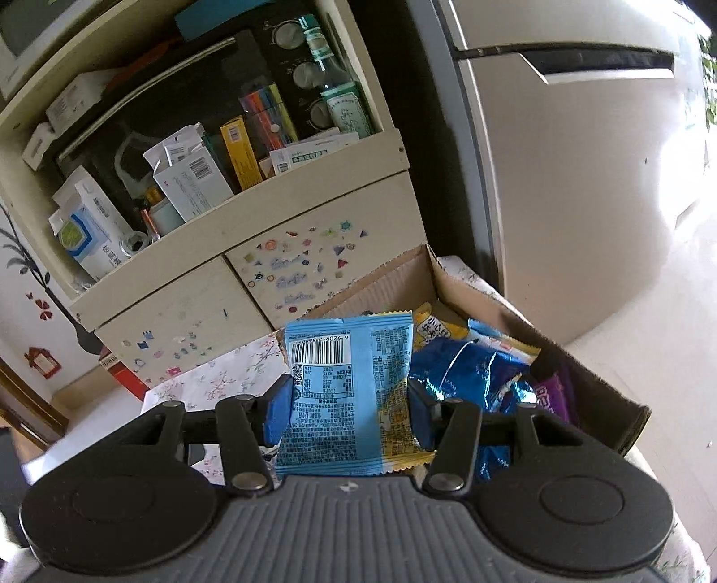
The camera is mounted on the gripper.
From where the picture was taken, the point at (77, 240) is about 14.0 in away.
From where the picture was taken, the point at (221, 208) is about 14.9 in away.
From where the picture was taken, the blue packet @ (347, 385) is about 5.1 in away.
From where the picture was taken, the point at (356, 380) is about 5.1 in away.
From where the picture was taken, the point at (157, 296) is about 16.4 in away.
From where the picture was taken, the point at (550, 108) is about 11.3 in away.
